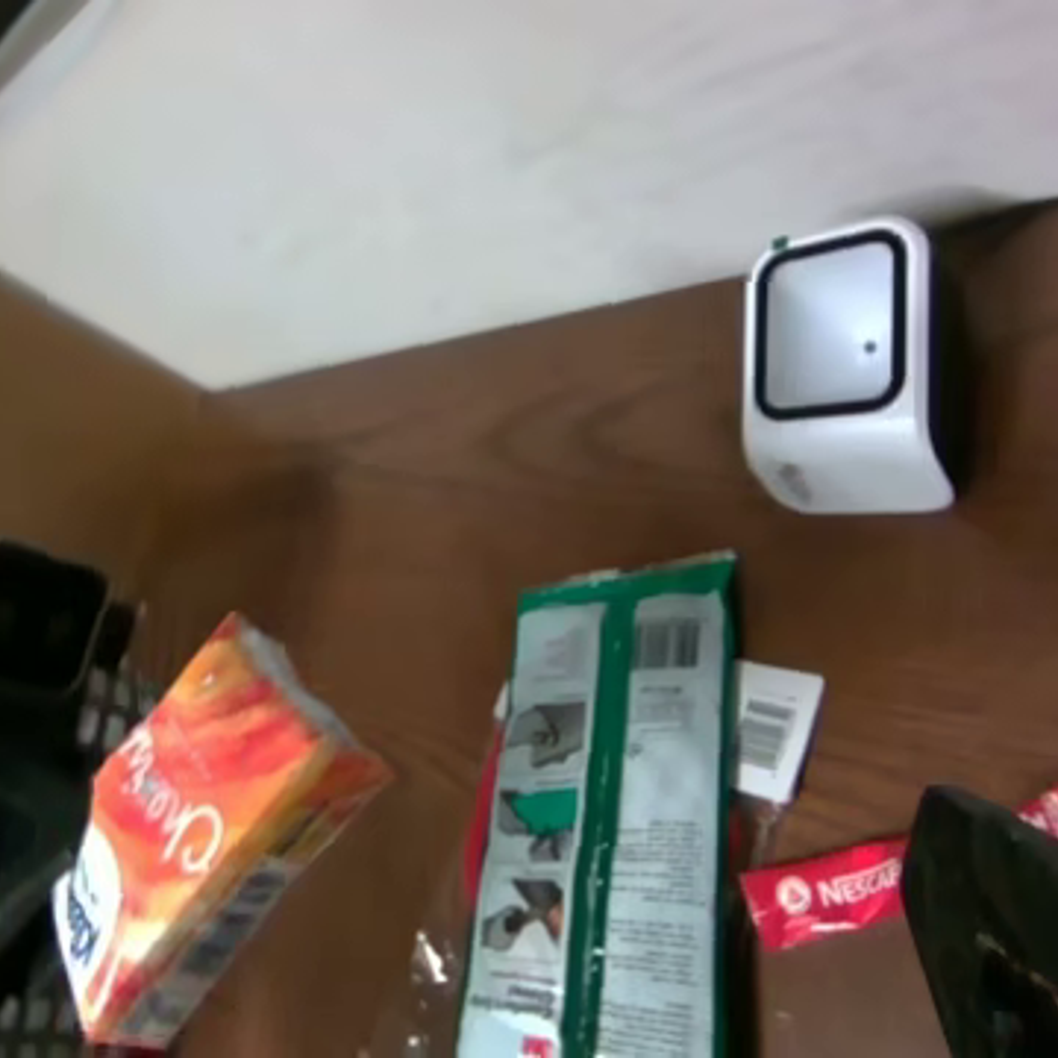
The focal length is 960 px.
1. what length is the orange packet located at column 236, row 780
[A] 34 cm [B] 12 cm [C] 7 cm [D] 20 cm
C
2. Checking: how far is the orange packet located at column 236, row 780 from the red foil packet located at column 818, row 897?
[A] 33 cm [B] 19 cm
A
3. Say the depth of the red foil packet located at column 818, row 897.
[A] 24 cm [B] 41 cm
B
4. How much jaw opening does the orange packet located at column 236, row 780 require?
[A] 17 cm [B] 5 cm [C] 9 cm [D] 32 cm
B
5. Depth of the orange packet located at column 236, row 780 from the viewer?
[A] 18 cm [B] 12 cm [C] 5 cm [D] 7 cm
A
